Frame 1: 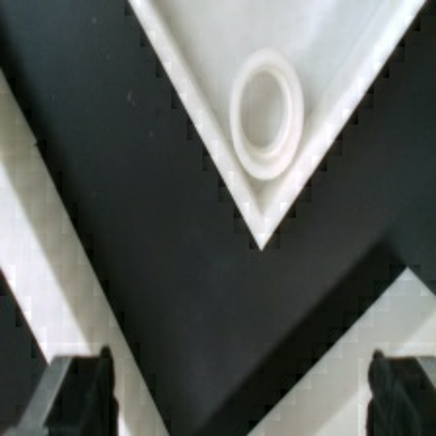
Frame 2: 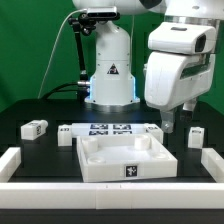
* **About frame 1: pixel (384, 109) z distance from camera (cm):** 16
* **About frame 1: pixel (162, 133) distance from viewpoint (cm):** 17
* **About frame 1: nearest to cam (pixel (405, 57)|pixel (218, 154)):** pixel (218, 154)
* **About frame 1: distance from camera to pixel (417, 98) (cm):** 16
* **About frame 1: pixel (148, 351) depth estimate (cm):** 18
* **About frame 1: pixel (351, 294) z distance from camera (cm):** 18
